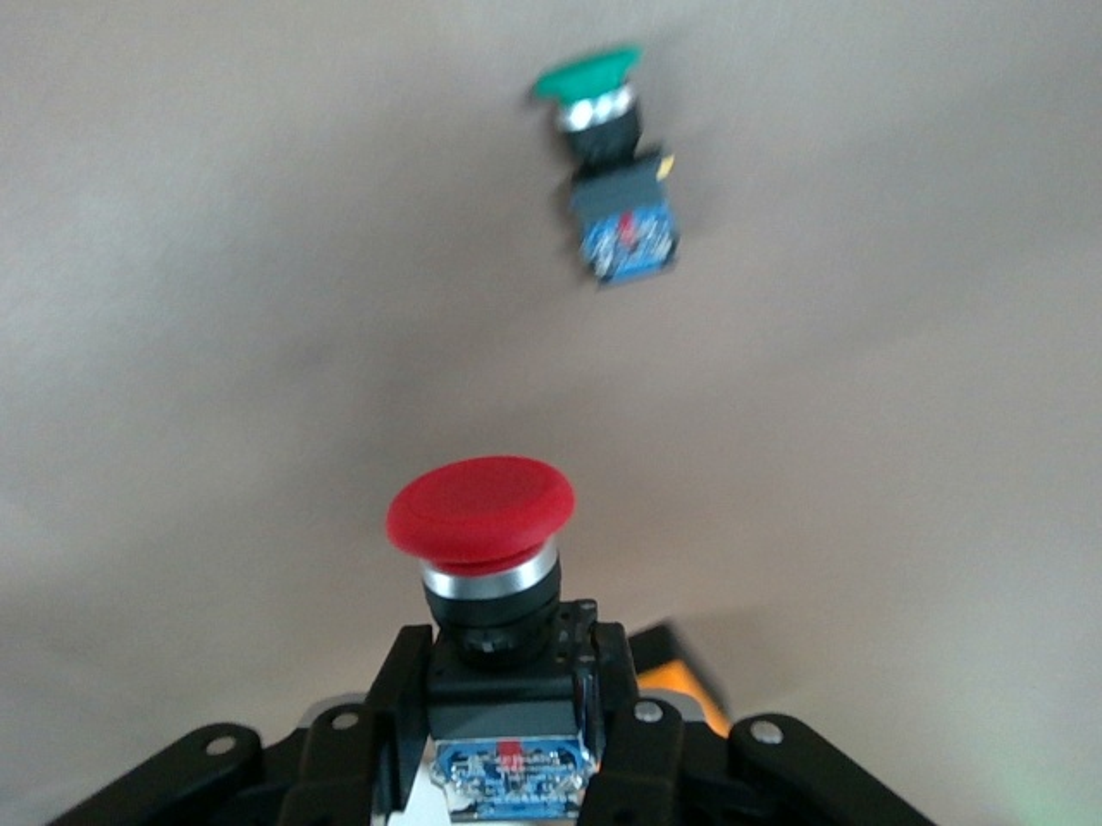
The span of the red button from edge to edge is 0.039 meters.
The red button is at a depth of 0.136 meters.
